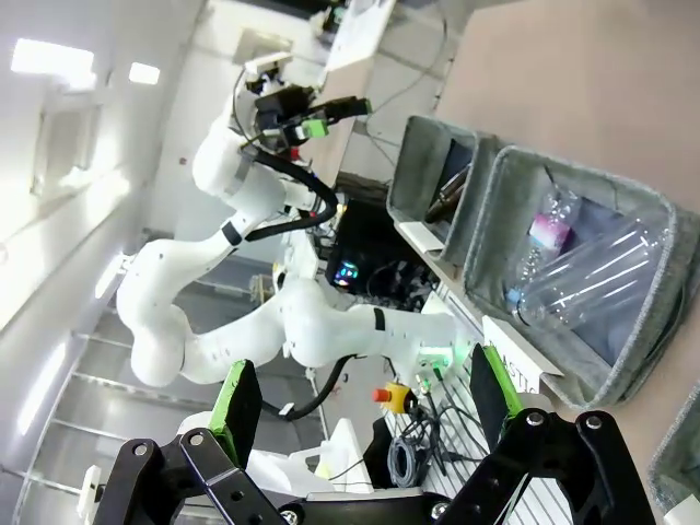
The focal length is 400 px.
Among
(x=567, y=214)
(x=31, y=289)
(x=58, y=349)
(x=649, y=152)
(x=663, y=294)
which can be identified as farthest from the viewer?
(x=58, y=349)

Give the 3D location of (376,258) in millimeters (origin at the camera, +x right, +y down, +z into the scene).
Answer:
(119, -66, 2211)

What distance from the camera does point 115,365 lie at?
324.3cm

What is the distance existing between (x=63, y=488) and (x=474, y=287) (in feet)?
10.295

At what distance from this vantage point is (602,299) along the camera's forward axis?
0.387 metres

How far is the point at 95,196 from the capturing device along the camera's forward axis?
3.189m

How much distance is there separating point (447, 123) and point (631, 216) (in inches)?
14.00

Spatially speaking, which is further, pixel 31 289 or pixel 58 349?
pixel 58 349

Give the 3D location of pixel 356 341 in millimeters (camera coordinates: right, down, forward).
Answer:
(1, 144, 795)

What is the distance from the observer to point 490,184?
48.5 cm

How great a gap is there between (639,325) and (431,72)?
1896 millimetres

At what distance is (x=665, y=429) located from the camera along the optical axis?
284 mm

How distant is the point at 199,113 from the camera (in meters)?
4.561

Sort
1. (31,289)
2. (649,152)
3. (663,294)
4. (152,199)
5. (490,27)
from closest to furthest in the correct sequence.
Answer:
(663,294), (649,152), (490,27), (31,289), (152,199)

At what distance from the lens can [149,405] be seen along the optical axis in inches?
122.07

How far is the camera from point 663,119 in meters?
0.324

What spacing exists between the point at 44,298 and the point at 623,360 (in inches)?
138.90

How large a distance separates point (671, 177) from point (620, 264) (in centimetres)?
11.2

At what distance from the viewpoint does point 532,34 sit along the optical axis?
566mm

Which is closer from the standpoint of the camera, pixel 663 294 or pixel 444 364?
pixel 663 294

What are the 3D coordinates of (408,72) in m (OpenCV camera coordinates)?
(0.268, -0.997, 1.823)

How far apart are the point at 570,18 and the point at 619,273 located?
0.422m

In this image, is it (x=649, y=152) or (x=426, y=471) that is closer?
(x=649, y=152)
